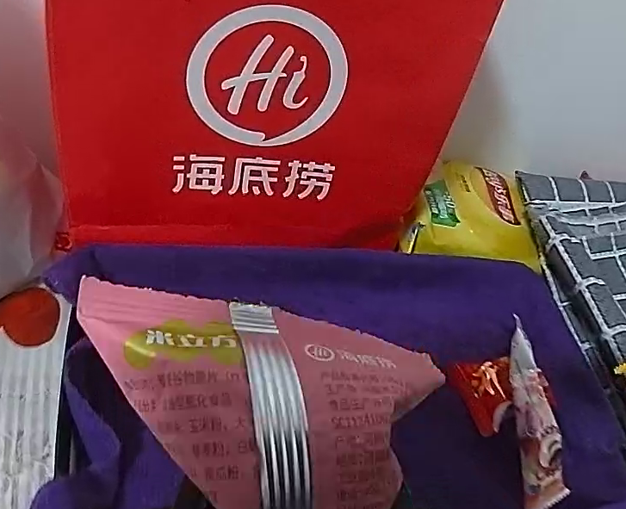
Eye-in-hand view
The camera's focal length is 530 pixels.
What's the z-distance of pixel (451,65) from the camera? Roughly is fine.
27 cm

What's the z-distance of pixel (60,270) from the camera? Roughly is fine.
29 cm

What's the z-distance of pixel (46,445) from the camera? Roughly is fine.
25 cm

